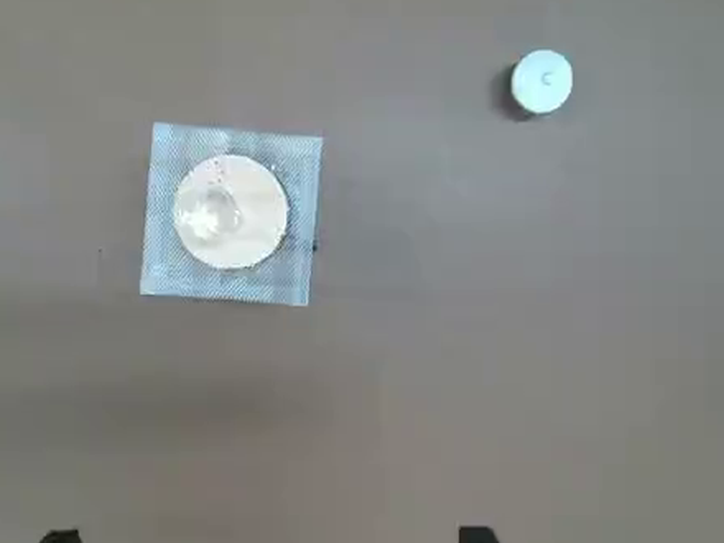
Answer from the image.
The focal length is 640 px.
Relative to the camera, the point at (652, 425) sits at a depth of 0.629 m.
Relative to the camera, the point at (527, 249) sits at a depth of 0.611 m.
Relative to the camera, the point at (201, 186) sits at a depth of 0.460 m.
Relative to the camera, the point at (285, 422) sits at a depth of 0.609 m.
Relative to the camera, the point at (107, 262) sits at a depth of 0.588 m.
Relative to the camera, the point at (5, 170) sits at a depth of 0.577 m.
